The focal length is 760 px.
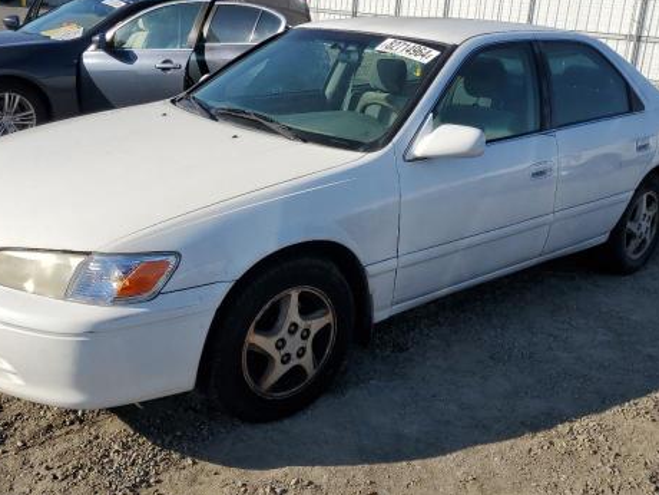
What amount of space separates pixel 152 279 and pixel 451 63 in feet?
5.94

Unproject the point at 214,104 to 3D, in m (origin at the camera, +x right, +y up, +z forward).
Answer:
(-0.59, 0.73, 3.84)

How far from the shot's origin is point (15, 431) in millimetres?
2884

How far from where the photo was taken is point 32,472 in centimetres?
267

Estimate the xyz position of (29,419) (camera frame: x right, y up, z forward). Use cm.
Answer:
(-116, -67, 295)

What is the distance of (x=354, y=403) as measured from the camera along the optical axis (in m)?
3.22

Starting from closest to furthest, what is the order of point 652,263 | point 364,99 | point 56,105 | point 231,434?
point 231,434 < point 364,99 < point 652,263 < point 56,105

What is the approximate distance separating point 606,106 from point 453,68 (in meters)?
1.37

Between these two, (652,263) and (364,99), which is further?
(652,263)

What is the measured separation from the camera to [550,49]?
163 inches

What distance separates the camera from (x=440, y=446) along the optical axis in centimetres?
299

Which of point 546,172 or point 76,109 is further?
point 76,109

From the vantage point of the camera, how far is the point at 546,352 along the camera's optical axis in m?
3.83

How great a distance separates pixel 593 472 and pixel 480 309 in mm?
1432

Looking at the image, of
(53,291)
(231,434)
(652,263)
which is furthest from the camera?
(652,263)

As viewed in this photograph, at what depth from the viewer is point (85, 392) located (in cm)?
251

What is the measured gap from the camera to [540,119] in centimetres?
391

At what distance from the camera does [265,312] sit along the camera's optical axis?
113 inches

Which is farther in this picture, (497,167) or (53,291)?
(497,167)

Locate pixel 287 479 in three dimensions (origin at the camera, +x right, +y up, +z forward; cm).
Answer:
(-15, -82, 272)

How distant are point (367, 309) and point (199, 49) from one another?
14.6 feet

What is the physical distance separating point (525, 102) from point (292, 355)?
187 cm

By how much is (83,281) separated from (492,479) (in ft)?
5.33
